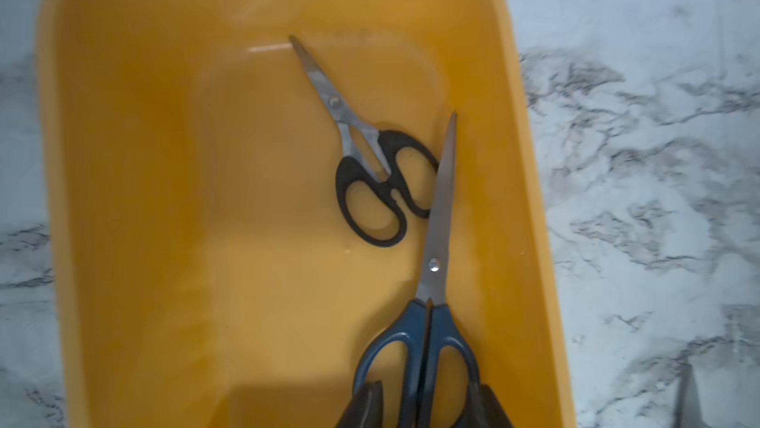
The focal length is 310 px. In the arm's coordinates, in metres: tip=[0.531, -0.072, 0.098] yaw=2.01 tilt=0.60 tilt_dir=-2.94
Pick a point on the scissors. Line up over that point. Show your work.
Scissors: at (386, 142)
Where the gripper would land: (402, 341)
Error right in the image: about -0.009 m
Error up in the image: about 0.104 m
Image right, in the arm's axes = (cos(yaw), sin(yaw)) = (cos(2.01), sin(2.01)) = (-0.425, 0.905)
Image up, in the arm's axes = (-sin(yaw), cos(yaw)) = (-0.905, -0.425)
Move = error right * image right + error up * image up = -0.009 * (-0.425, 0.905) + 0.104 * (-0.905, -0.425) = (-0.090, -0.052) m
New position = tip + move = (0.531, -0.072) + (-0.090, -0.052) = (0.441, -0.124) m
Length of the move = sqrt((-0.090)^2 + (-0.052)^2) = 0.104 m
Already lined up (within 0.02 m)? 0.104 >= 0.02, so no
